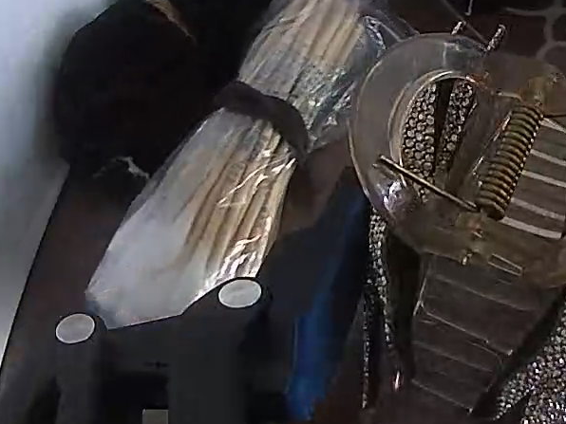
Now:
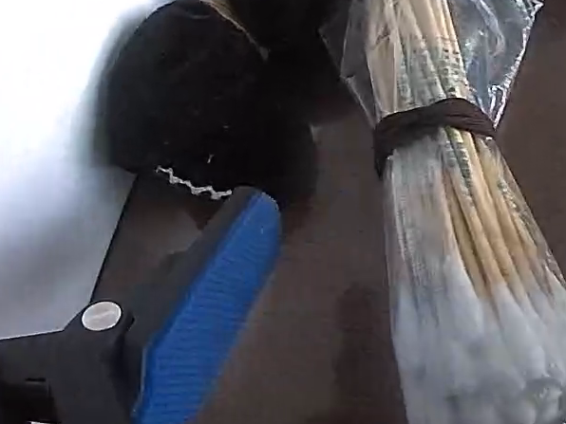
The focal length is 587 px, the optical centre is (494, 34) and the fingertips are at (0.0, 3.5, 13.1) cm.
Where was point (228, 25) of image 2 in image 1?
[178, 30]
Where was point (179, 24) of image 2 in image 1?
[136, 23]
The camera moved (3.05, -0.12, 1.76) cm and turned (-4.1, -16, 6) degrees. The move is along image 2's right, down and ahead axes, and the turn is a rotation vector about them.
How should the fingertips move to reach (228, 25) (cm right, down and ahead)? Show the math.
Match in image 1: (178, 30)
Lens distortion: noticeable, but triangulation still works here
Corrected for the turn = (178, 30) rotated by (4.1, 16, -6) degrees = (365, 12)
Parallax in x = 365 - 228 = 137 px
Pixels from centre = 365 - 494 = -129 px
Depth = (focal length * move right - pixels from centre * move ahead) / parallax = (587 * 3.05 - (-129) * 1.76) / 137 = (1790.35 - (-227.04)) / 137 = 2017.39 / 137 = 14.7 cm
Right of the camera ~ -7.2 cm
Down from the camera ~ -0.2 cm
From the fingertips = (right, down, depth) - fingertips = (-7.2, -0.2, 14.7) - (0.0, 3.5, 13.1) = (-7.2, -3.7, 1.6) cm
Between the fingers? no
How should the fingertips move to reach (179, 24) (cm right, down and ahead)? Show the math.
Match in image 1: (136, 23)
Lens distortion: noticeable, but triangulation still works here
Corrected for the turn = (136, 23) rotated by (4.1, 16, -6) degrees = (331, 10)
Parallax in x = 331 - 179 = 152 px
Pixels from centre = 331 - 494 = -163 px
Depth = (focal length * move right - pixels from centre * move ahead) / parallax = (587 * 3.05 - (-163) * 1.76) / 152 = (1790.35 - (-286.88)) / 152 = 2077.23 / 152 = 13.7 cm
Right of the camera ~ -8.2 cm
Down from the camera ~ -0.3 cm
From the fingertips = (right, down, depth) - fingertips = (-8.2, -0.3, 13.7) - (0.0, 3.5, 13.1) = (-8.2, -3.8, 0.6) cm
Between the fingers? no
